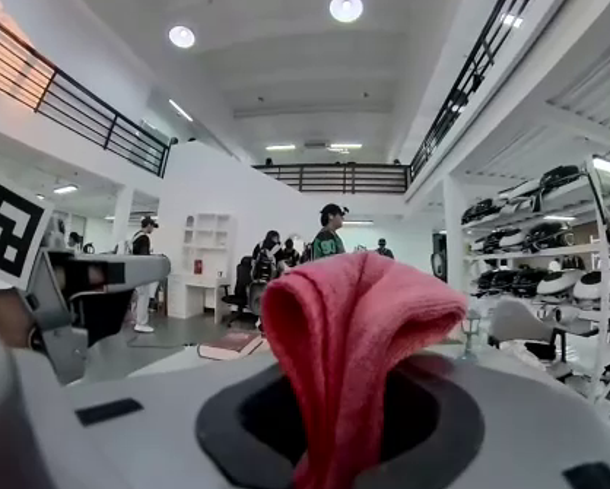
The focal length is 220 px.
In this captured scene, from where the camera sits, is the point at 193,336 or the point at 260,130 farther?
the point at 260,130

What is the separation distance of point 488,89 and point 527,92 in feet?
1.529

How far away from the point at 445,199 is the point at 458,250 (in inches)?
30.85

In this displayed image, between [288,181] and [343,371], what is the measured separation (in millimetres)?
5731

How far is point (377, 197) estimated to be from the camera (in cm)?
498.2

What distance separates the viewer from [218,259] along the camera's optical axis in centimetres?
401.6

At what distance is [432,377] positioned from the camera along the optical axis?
0.204 ft

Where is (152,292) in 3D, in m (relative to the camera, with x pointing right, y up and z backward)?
(-2.794, -0.877, -3.721)

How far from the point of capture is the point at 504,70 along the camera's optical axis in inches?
40.38

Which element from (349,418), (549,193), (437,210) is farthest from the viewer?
(437,210)

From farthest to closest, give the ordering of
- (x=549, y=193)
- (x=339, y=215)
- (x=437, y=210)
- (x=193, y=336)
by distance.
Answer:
1. (x=437, y=210)
2. (x=193, y=336)
3. (x=339, y=215)
4. (x=549, y=193)

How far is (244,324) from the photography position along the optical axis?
136.19 inches

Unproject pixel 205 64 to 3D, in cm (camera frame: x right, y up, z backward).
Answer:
(-261.1, 423.9, -431.4)

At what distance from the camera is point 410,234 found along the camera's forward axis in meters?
5.235

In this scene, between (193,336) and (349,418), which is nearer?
(349,418)

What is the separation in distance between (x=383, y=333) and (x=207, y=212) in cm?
445.1

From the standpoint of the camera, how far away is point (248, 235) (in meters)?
4.010

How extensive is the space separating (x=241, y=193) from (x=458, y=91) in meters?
4.019

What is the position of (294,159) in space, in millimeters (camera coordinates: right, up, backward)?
(-391, 2618, -6614)

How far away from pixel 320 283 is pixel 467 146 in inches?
113.55

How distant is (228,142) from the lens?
6.282m

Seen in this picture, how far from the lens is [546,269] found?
3.968 ft

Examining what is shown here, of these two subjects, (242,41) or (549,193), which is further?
(242,41)
